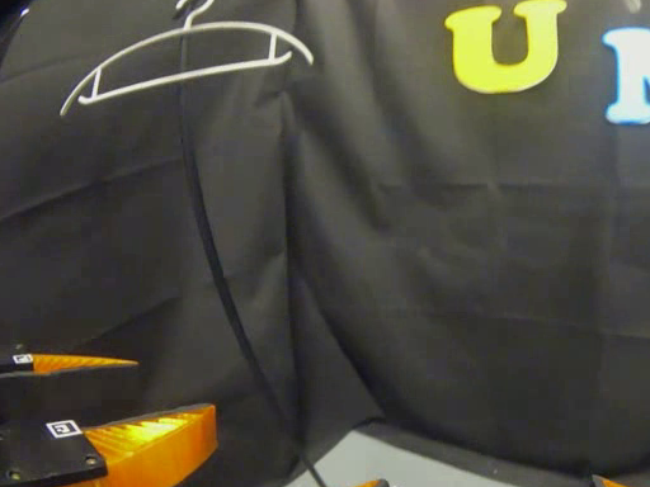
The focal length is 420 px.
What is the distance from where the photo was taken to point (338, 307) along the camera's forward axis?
122.1 centimetres

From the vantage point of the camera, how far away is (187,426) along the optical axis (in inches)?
10.50

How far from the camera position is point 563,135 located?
0.743 meters

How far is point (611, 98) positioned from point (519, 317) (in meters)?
0.636

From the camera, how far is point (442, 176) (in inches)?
37.18

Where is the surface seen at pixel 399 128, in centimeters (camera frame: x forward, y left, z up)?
(100.1, -16.6, 33.6)

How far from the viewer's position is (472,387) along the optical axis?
1.002 meters

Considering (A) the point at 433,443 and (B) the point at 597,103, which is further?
(A) the point at 433,443

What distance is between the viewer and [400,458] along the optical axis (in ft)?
3.595

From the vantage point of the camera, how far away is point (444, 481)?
951mm

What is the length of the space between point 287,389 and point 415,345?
453 mm

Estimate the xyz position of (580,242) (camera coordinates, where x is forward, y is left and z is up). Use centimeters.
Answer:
(75.3, -54.6, 1.8)

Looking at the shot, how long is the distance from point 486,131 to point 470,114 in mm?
64

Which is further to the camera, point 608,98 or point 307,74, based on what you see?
point 307,74

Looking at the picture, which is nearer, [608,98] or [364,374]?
[608,98]

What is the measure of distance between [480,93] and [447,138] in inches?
5.90

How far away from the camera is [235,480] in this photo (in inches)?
43.22

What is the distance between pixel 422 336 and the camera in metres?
1.064

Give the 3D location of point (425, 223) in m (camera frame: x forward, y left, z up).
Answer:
(0.994, -0.249, 0.057)

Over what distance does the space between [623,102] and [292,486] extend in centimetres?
154.5

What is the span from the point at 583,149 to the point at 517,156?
0.494 ft
